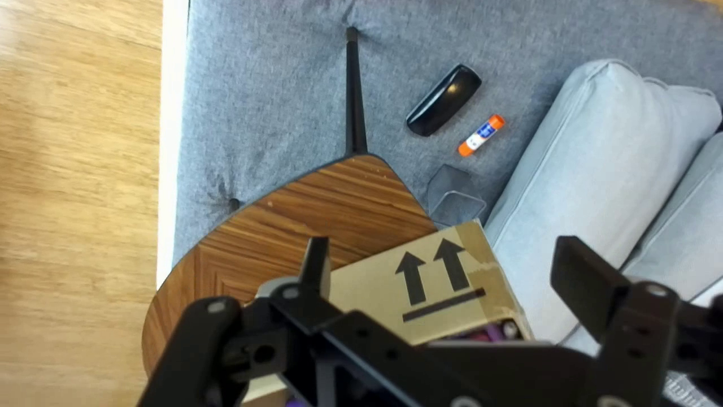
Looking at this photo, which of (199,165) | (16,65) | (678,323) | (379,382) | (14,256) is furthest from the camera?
(14,256)

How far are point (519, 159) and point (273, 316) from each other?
0.885 metres

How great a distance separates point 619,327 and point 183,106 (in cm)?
81.8

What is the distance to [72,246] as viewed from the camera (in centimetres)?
145.8

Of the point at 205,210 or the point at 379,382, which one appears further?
the point at 205,210

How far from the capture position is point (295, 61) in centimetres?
75.4

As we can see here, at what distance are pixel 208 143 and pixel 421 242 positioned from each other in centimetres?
60.6

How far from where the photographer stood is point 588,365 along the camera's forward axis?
0.290 feet

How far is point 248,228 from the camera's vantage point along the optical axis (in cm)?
34.2

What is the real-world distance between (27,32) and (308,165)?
2.857 feet

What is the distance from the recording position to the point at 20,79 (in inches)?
45.04

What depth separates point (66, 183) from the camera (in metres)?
1.329

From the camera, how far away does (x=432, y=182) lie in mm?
909

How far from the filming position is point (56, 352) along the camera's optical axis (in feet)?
5.680

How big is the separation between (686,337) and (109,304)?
1.901 metres

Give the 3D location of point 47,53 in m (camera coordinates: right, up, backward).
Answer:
(-0.853, 0.410, -1.117)

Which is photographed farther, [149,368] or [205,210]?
[205,210]

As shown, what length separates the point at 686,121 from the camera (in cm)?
76.3

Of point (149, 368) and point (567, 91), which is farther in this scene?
point (567, 91)

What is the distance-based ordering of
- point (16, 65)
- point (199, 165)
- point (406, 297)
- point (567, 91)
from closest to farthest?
point (406, 297) < point (567, 91) < point (199, 165) < point (16, 65)

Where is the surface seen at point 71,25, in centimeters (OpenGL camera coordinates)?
(-76.8, 47.3, -108.7)

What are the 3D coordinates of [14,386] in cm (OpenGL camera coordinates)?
(-152.2, -78.2, -180.4)

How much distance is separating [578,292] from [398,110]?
713 mm
